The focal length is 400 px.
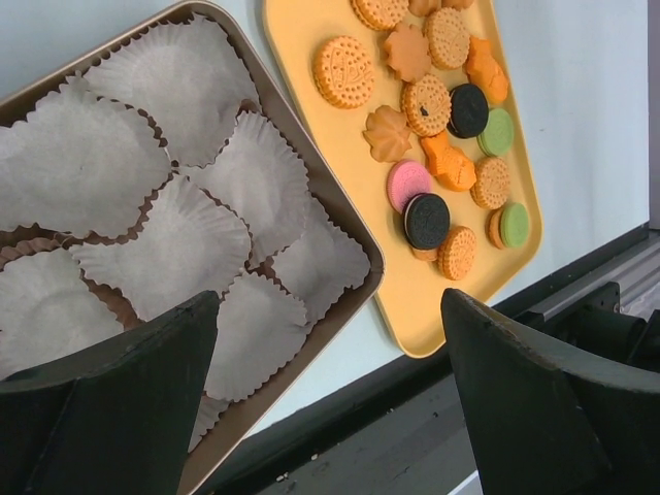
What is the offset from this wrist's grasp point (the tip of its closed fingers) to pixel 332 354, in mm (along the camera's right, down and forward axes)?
(1, 62, 159)

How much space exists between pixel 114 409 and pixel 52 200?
16.1 centimetres

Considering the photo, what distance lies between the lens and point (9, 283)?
0.185 m

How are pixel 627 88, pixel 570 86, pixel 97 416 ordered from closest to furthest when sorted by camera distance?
1. pixel 97 416
2. pixel 570 86
3. pixel 627 88

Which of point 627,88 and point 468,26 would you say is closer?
point 468,26

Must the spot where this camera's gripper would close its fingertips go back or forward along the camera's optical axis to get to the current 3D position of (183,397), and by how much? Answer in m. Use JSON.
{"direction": "back", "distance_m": 0.035}

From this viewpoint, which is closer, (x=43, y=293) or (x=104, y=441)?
(x=104, y=441)

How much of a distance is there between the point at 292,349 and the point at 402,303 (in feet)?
0.405

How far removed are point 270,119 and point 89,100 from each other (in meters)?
0.091

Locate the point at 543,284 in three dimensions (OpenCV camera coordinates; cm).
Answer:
(24.7, 3.9, 47.0)

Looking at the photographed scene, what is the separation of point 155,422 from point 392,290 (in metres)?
0.250

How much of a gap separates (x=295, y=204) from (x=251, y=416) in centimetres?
12.6

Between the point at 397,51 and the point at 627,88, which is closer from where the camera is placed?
the point at 397,51

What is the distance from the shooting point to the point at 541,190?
0.439m

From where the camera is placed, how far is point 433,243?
1.063 ft

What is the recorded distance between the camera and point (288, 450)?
0.993ft

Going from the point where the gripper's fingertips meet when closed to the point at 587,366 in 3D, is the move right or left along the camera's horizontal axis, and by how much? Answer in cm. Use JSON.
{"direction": "right", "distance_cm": 5.1}

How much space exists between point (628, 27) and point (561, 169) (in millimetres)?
231

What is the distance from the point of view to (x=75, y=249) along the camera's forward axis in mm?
191

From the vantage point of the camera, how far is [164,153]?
21.0 centimetres

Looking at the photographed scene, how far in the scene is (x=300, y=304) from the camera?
9.77 inches

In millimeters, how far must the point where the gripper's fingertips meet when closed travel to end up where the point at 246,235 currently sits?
104

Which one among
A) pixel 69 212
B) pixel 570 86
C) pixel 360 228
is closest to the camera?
pixel 69 212

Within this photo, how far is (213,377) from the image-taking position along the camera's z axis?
236mm

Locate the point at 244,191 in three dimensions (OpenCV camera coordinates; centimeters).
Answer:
(-5.5, -3.7, 25.2)

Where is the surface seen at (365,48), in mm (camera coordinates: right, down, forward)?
(23, -142, 282)

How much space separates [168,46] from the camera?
0.215 metres
